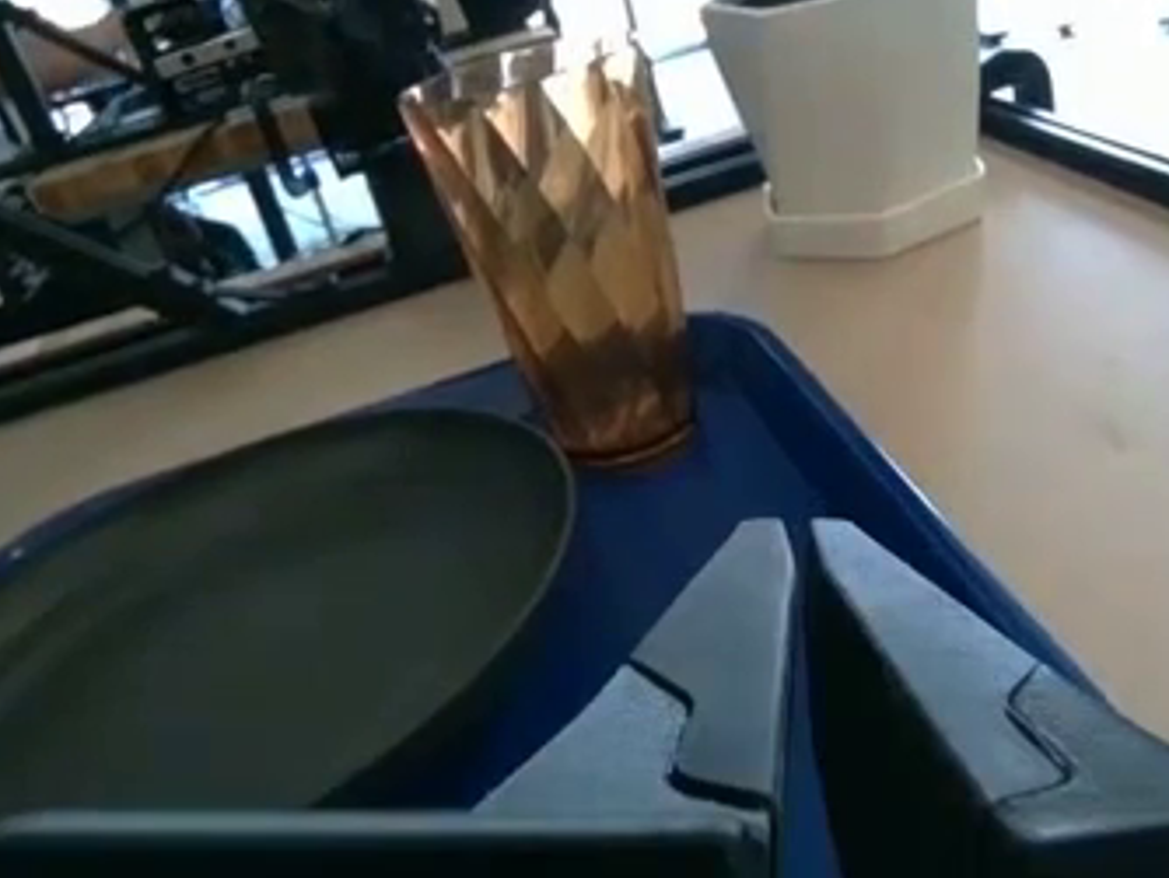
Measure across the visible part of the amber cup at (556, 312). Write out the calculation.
Actual size ≈ 16.5 cm
Opposite edges: (521, 50), (577, 459)
Size in pixels = √((577 − 521)² + (459 − 50)²) = 413 px
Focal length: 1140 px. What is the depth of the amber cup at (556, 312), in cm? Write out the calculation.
Depth = focal length × actual size / size in pixels = 1140 × 16.5 / 413 = 45.5 cm
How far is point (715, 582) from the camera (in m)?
0.088
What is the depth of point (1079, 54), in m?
4.469
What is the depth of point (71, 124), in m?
2.123
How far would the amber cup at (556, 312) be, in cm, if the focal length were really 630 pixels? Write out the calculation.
Depth = focal length × actual size / size in pixels = 630 × 16.5 / 413 = 25.2 cm
